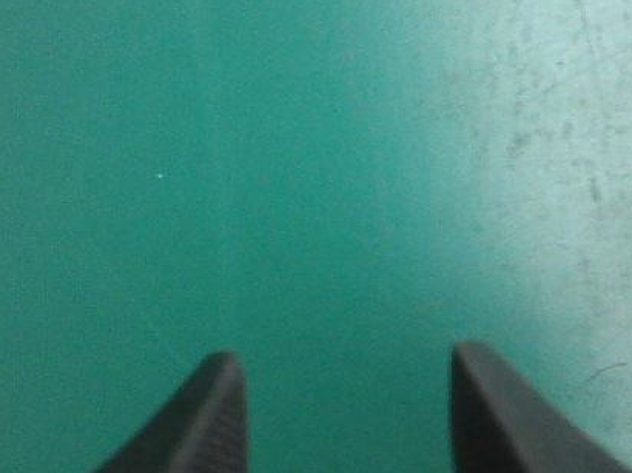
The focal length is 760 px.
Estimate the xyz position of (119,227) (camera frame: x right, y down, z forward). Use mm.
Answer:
(-84, -4, 329)

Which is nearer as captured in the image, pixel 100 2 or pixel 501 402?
pixel 501 402

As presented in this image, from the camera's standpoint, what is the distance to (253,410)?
1.010 feet

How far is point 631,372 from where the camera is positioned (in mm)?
273

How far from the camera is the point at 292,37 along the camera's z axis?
31.9 centimetres

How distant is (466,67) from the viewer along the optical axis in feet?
0.979

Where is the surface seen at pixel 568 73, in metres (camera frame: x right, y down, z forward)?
(0.097, -0.063, 0.289)

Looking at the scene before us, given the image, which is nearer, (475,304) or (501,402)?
(501,402)

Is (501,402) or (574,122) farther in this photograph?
(574,122)

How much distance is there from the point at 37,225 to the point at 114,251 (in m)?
0.040

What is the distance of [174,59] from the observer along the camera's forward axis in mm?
331

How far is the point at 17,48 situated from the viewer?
353mm

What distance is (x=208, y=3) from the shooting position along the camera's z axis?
33.0cm

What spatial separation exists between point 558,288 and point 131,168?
0.600ft

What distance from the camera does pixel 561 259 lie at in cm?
28.3

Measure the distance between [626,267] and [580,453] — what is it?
0.211 meters

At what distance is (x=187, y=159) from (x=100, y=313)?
7.5 centimetres

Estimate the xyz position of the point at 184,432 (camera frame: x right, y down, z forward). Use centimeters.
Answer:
(-1.5, 2.3, 9.2)

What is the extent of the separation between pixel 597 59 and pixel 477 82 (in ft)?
0.149

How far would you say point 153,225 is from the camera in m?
0.325

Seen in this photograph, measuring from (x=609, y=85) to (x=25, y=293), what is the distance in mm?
257
